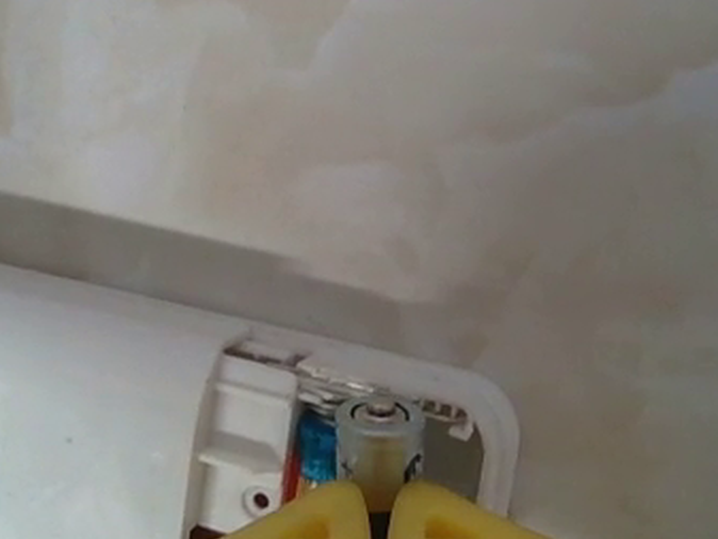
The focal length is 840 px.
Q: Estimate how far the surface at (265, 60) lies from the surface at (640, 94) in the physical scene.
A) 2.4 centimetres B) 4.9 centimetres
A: B
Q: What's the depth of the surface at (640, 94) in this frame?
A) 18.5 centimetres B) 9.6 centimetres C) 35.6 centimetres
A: B
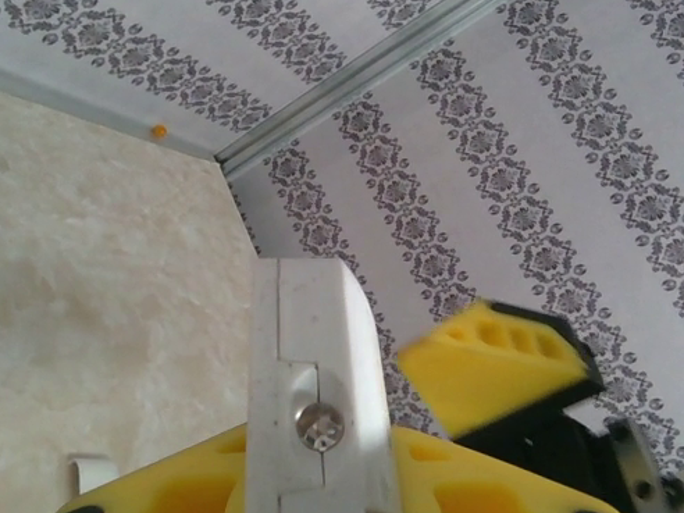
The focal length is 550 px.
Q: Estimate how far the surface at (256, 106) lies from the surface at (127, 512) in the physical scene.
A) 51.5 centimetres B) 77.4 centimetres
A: B
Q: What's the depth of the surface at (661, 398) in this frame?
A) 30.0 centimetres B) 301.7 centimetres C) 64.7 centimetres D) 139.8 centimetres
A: C
